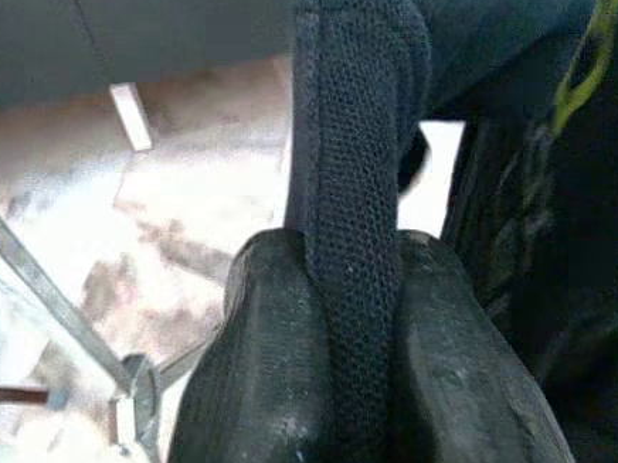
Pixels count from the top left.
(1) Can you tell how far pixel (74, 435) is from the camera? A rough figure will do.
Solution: It's about 31 inches away.
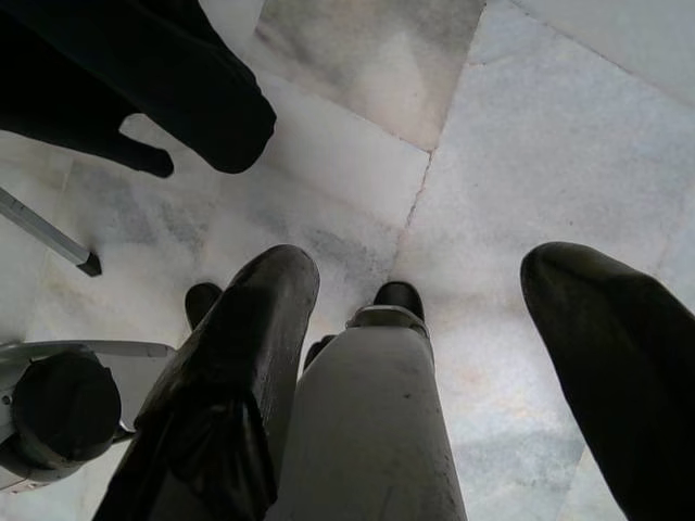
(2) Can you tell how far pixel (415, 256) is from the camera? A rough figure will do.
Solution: It's about 24 inches away.
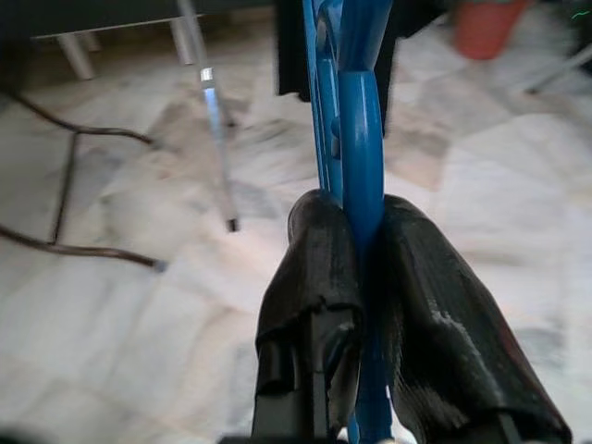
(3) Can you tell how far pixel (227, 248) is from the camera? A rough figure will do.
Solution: It's about 36 inches away.
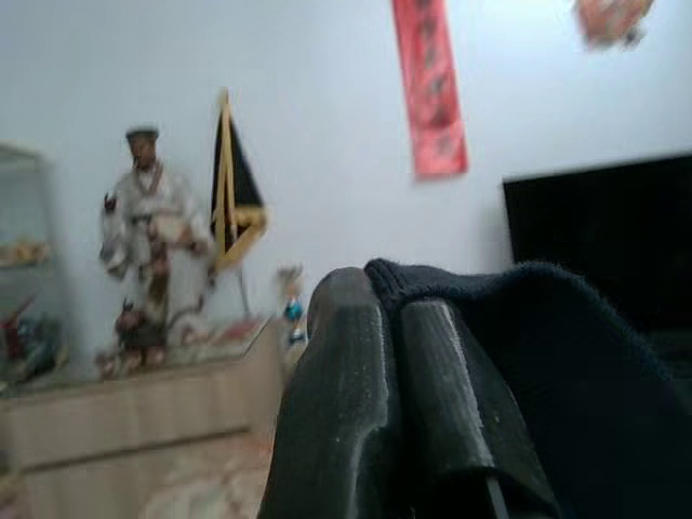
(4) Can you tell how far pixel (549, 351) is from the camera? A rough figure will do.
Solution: It's about 3 inches away.
